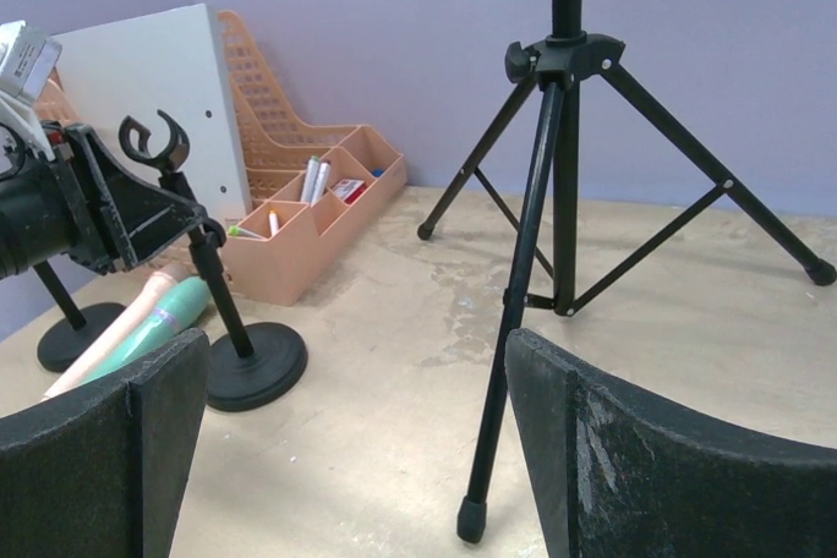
sideways move needed to align with the tripod leg at (474, 503)?
right: 7.3 centimeters
In this picture, how far from the camera is the tripod leg at (474, 503)?
34.1 centimeters
